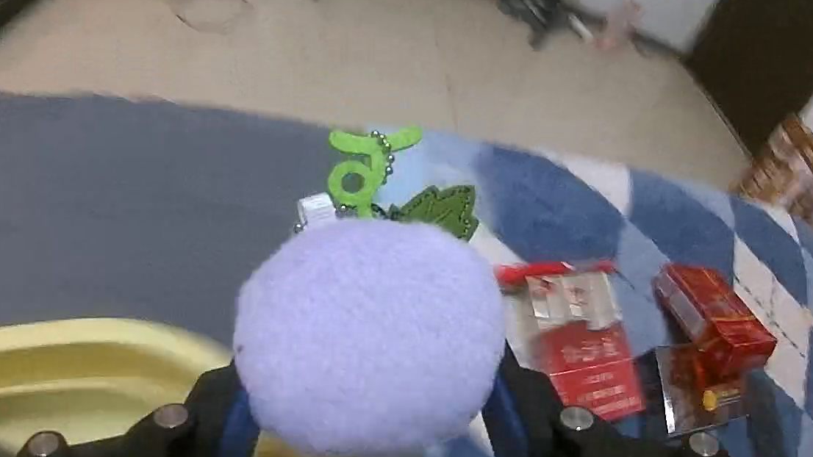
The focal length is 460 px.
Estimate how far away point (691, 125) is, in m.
1.549
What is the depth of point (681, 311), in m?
0.240
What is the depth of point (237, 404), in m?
0.084
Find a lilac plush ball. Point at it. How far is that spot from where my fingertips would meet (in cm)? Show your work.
Where the fingertips would meet: pixel (367, 337), depth ~ 13.1 cm
Lilac plush ball: pixel (369, 337), depth ~ 8.9 cm
Ahead = object depth - fingertip depth = 8.9 - 13.1 = -4.2 cm
Right of the fingertips ~ 0.0 cm
Down from the fingertips ~ -1.1 cm
Total distance = sqrt(ahead**2 + right**2 + down**2) = sqrt((-4.2)**2 + 0.0**2 + (-1.1)**2) = 4.3 cm
